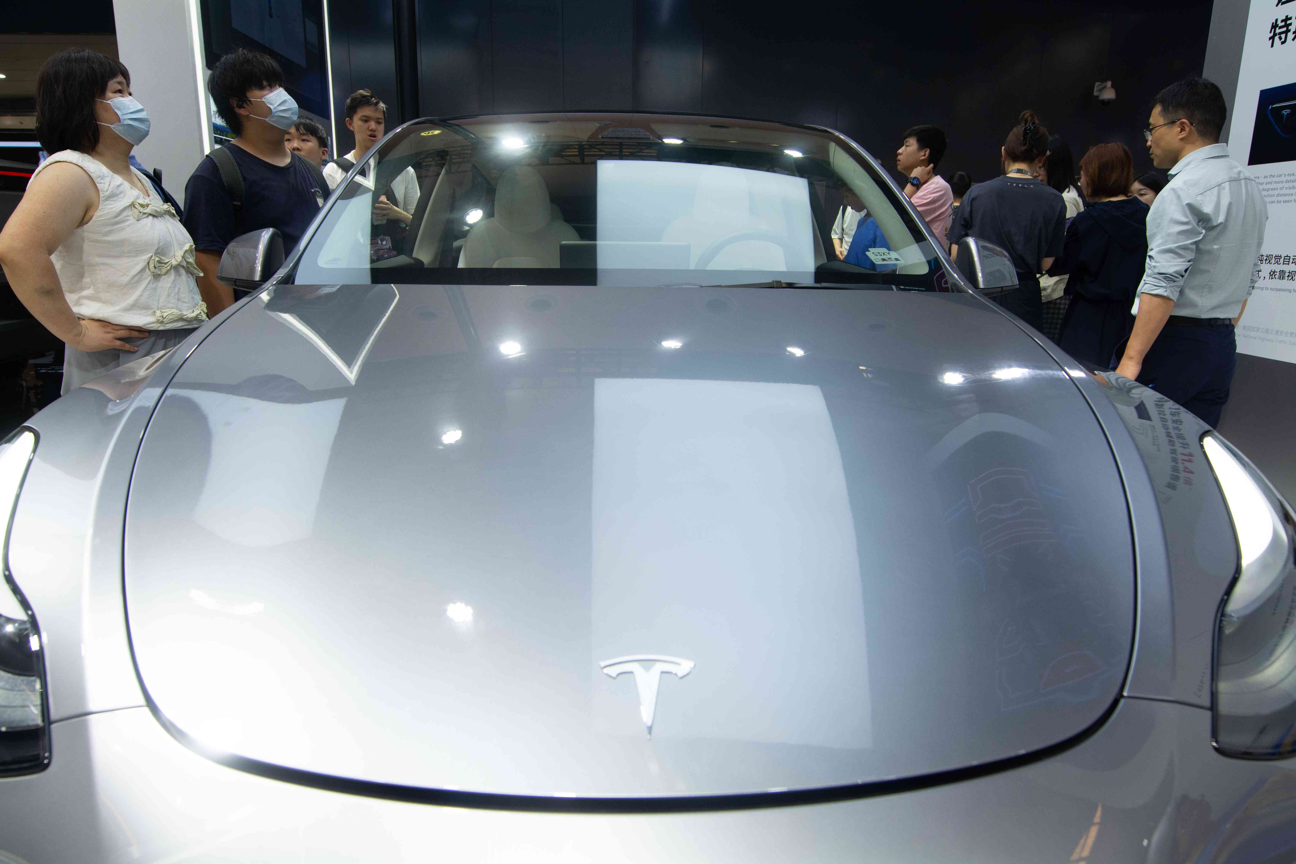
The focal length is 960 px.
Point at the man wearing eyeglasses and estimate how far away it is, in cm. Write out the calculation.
Pixel: (1194, 254)
Edges: (1186, 407), (1201, 80)
Size in the image = √((1201 - 1186)² + (407 - 80)²) = 327 px
Physical size ≈ 95.7 cm
Depth = focal length × physical size / size in the image = 960 × 95.7 / 327 = 281.0 cm
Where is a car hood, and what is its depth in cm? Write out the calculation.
Pixel: (622, 542)
Edges: (132, 534), (1128, 542)
Size in the image = √((1128 - 132)² + (542 - 534)²) = 996 px
Physical size ≈ 129.5 cm
Depth = focal length × physical size / size in the image = 960 × 129.5 / 996 = 124.8 cm
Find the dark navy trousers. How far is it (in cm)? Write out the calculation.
Pixel: (1191, 367)
Edges: (1120, 346), (1231, 380)
Size in the image = √((1231 - 1120)² + (380 - 346)²) = 116 px
Physical size ≈ 35.5 cm
Depth = focal length × physical size / size in the image = 960 × 35.5 / 116 = 293.8 cm
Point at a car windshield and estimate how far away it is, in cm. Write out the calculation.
Pixel: (616, 207)
Edges: (331, 202), (916, 223)
Size in the image = √((916 - 331)² + (223 - 202)²) = 585 px
Physical size ≈ 121.5 cm
Depth = focal length × physical size / size in the image = 960 × 121.5 / 585 = 199.4 cm
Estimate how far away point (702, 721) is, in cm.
112.0
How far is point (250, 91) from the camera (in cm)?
274.2
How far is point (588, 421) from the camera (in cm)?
138.1
